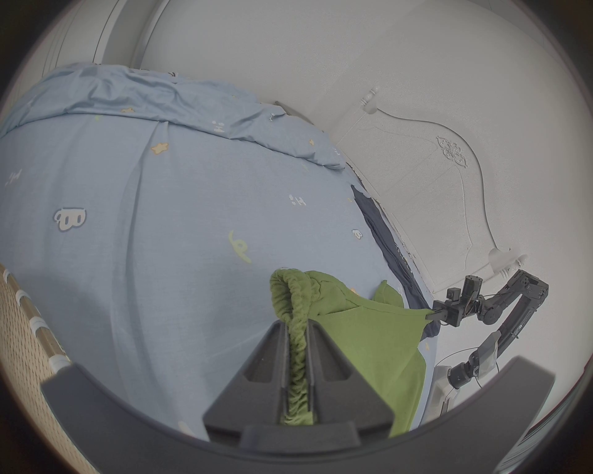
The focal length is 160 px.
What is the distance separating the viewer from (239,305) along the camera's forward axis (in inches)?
6.76

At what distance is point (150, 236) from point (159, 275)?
0.160ft

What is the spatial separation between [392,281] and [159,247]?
22.48 inches

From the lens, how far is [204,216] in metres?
0.205

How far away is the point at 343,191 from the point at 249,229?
0.510 meters

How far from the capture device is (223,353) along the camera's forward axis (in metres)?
0.131

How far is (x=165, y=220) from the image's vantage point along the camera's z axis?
0.166 metres

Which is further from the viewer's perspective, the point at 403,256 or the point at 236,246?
the point at 403,256

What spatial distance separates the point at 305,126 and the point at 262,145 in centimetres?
32.0

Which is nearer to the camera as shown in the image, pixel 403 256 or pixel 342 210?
pixel 342 210

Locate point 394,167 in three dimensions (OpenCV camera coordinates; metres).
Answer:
(0.601, -0.430, 0.839)

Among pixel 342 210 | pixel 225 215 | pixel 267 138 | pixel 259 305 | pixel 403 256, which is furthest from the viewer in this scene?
pixel 403 256

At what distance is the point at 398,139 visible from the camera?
79.4 cm

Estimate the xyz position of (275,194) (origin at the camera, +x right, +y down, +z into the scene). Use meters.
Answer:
(-0.045, -0.092, 0.336)

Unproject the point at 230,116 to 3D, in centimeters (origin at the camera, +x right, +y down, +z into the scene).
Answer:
(-17.5, -32.5, 34.9)

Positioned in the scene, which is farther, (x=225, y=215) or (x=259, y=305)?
(x=225, y=215)

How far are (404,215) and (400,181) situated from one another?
204 millimetres

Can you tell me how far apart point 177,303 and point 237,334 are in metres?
0.071

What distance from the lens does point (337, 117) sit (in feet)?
3.798

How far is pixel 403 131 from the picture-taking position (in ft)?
2.491

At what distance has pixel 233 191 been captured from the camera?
0.873ft

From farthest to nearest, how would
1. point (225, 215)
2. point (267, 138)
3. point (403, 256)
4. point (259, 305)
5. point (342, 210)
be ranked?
point (403, 256) → point (342, 210) → point (267, 138) → point (225, 215) → point (259, 305)

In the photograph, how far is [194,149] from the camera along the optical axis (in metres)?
0.261
